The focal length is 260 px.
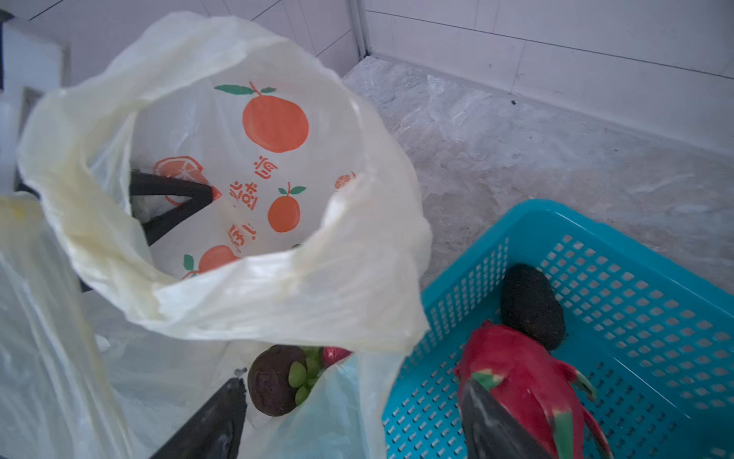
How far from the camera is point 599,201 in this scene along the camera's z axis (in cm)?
35.1

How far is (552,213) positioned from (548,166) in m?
0.190

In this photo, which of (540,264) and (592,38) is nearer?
(540,264)

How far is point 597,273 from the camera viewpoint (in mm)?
248

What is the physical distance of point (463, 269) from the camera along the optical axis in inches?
9.77

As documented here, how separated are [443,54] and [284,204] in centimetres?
48.9

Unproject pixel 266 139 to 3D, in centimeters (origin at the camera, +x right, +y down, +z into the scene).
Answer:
(-8.4, -8.7, 23.8)

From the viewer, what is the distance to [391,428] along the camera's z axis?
0.285 m

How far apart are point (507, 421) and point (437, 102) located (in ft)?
1.827

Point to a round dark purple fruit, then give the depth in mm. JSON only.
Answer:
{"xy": [274, 381], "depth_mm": 242}

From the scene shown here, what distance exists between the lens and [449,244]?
0.375m

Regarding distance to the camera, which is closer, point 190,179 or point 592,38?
point 190,179

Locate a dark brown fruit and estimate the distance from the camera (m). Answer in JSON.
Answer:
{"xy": [532, 306], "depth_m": 0.264}

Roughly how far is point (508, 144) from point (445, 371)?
1.161ft

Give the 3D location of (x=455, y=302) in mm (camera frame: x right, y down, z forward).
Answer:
(105, 62, 275)

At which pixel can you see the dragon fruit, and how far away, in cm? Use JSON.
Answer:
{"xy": [516, 374], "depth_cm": 21.1}

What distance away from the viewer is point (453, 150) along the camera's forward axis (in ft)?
1.485

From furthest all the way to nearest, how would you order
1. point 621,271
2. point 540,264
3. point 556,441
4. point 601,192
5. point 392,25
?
point 392,25, point 601,192, point 540,264, point 621,271, point 556,441

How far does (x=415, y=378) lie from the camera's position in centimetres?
30.0

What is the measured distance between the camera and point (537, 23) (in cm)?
39.6
